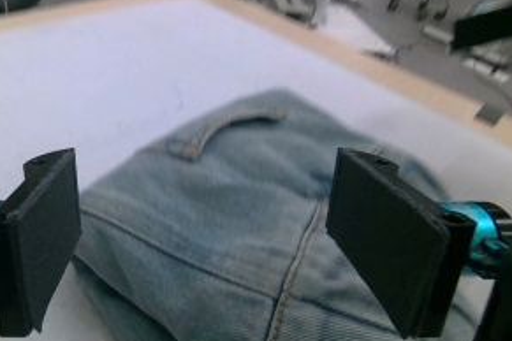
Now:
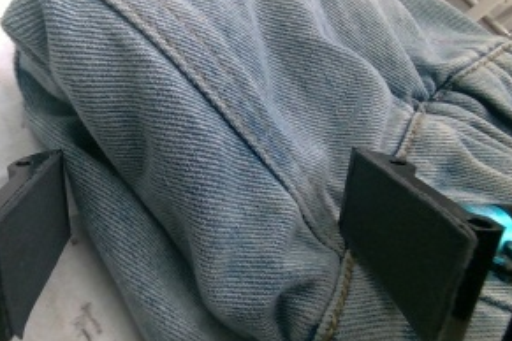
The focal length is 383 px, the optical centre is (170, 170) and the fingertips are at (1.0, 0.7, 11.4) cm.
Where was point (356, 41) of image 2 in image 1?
[259, 174]
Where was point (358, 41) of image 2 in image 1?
[260, 174]
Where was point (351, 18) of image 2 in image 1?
[250, 164]
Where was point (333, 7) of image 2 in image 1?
[236, 163]
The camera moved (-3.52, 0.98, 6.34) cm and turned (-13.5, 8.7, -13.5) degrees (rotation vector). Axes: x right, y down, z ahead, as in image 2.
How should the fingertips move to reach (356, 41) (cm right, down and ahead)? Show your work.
Match in image 1: (259, 174)
Lens distortion: small
With the camera's turn undone = (259, 174) rotated by (13.5, -8.7, 13.5) degrees = (208, 98)
Parallax in x = 208 − 356 = -148 px
Pixels from centre = 208 − 170 = 38 px
Depth = (focal length × move right − pixels from centre × move ahead) / parallax = (383 × (-3.52) − 38 × 6.34) / (-148) = (-1348.16 − 240.92) / (-148) = -1589.08 / (-148) = 10.7 cm
Right of the camera = (x − centre x) × depth / focal length = (356 − 170) × 10.7 / 383 = 5.2 cm
Down from the camera = (y − centre y) × depth / focal length = (41 − 170) × 10.7 / 383 = -3.6 cm
From the fingertips = (right, down, depth) − fingertips = (5.2, -3.6, 10.7) − (1.0, 0.7, 11.4) = (4.2, -4.3, -0.7) cm
Between the fingers? no
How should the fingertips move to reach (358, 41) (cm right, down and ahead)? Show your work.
Match in image 1: (260, 174)
Lens distortion: small
With the camera's turn undone = (260, 174) rotated by (13.5, -8.7, 13.5) degrees = (209, 98)
Parallax in x = 209 − 358 = -149 px
Pixels from centre = 209 − 170 = 39 px
Depth = (focal length × move right − pixels from centre × move ahead) / parallax = (383 × (-3.52) − 39 × 6.34) / (-149) = (-1348.16 − 247.26) / (-149) = -1595.42 / (-149) = 10.7 cm
Right of the camera = (x − centre x) × depth / focal length = (358 − 170) × 10.7 / 383 = 5.3 cm
Down from the camera = (y − centre y) × depth / focal length = (41 − 170) × 10.7 / 383 = -3.6 cm
From the fingertips = (right, down, depth) − fingertips = (5.3, -3.6, 10.7) − (1.0, 0.7, 11.4) = (4.3, -4.3, -0.7) cm
Between the fingers? no
